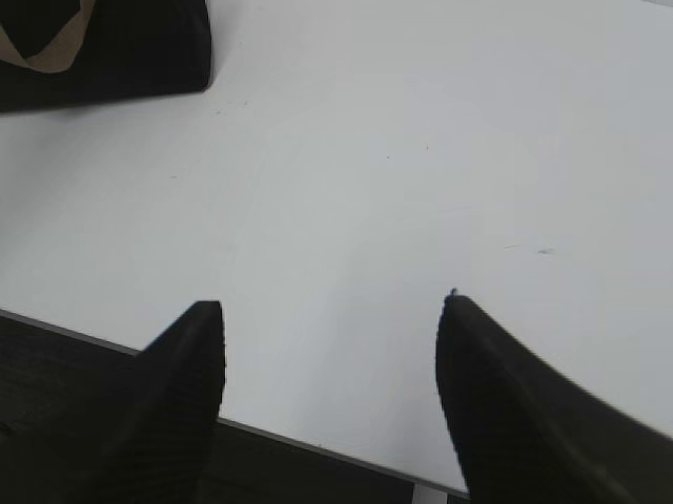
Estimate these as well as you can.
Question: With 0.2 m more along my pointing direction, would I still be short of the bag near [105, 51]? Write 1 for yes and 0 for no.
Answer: 1

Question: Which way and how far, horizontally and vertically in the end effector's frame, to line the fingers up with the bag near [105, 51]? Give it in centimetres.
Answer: left 17.1 / up 3.4

